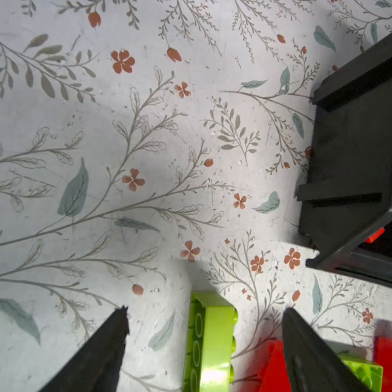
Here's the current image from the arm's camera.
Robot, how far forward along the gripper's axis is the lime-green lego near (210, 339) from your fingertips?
14 mm
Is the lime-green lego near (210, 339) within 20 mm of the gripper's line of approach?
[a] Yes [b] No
b
